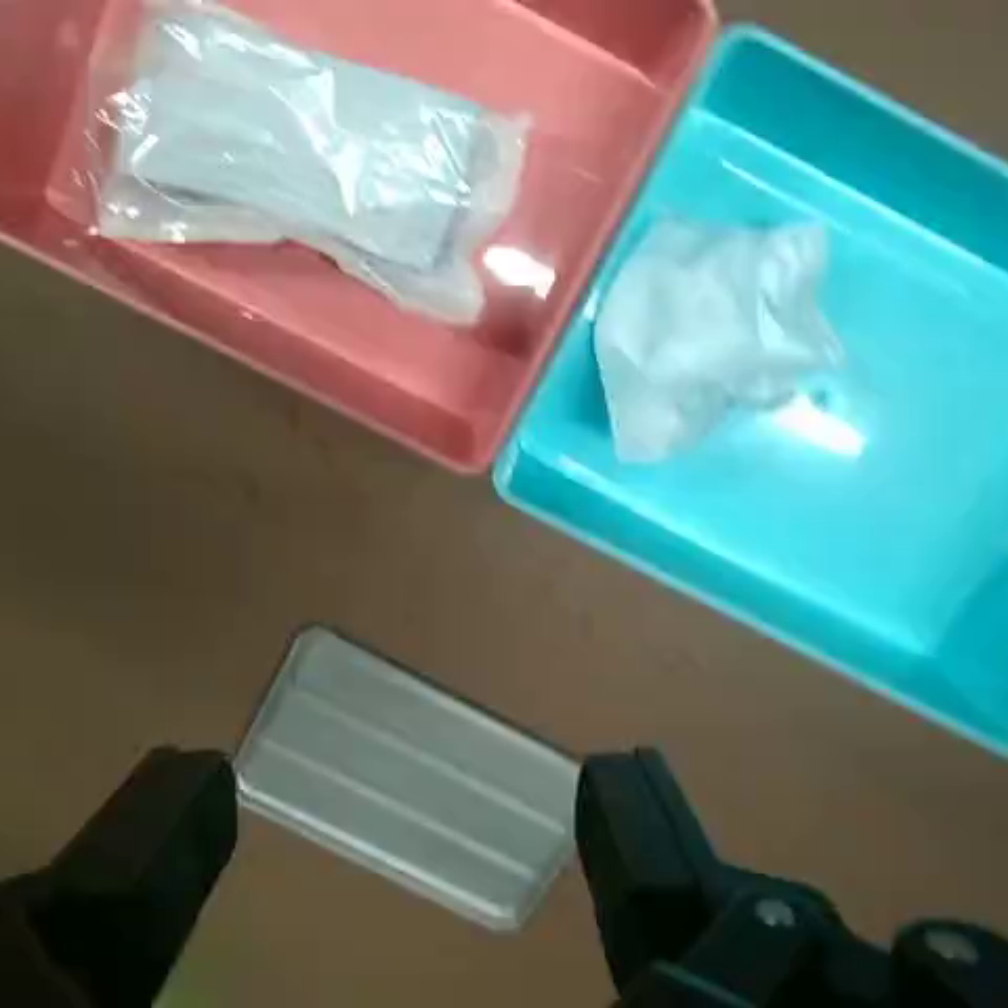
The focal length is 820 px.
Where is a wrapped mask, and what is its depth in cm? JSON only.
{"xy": [307, 158], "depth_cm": 45.0}
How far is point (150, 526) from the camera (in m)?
0.516
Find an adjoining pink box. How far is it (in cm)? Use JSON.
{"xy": [26, 158], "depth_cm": 43.4}
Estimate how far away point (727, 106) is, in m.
0.422
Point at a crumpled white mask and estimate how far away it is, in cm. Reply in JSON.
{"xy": [706, 339], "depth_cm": 42.1}
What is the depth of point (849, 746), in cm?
51.2
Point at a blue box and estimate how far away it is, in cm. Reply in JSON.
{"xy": [958, 549], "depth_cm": 47.7}
